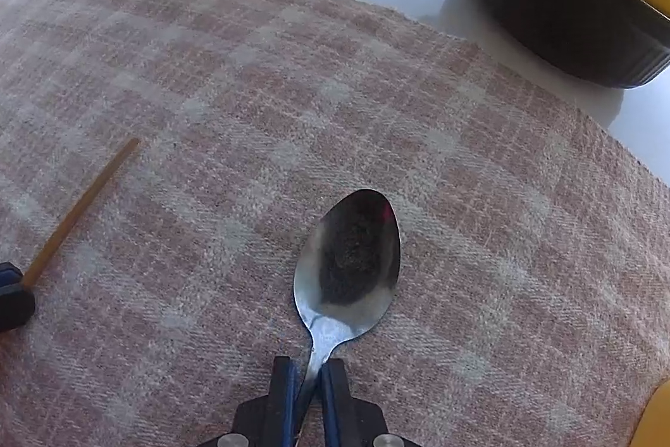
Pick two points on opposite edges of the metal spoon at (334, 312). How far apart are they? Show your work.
Actual span ≈ 2.8 cm
Opposite edges: (295, 303), (377, 323)
Span in pixels = √((377 - 295)² + (323 - 303)²) = 84 px
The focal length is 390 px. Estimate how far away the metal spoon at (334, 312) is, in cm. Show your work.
Depth = focal length × actual span / span in pixels = 390 × 2.8 / 84 = 13.0 cm
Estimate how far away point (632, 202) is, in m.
0.142
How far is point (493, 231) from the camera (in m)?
0.139
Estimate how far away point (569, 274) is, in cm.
13.3
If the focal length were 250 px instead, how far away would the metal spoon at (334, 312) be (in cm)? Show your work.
Depth = focal length × actual span / span in pixels = 250 × 2.8 / 84 = 8.3 cm
